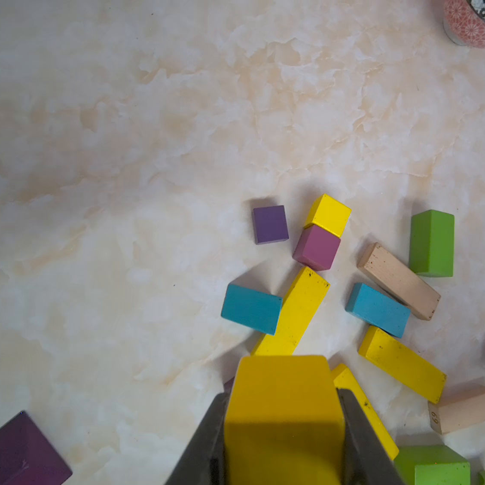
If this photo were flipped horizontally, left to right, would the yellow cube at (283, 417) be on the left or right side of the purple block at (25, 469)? left
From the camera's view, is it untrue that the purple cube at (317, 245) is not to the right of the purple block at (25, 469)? yes
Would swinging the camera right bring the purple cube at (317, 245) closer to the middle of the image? yes
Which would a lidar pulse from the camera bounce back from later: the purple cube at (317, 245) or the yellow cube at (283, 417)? the purple cube
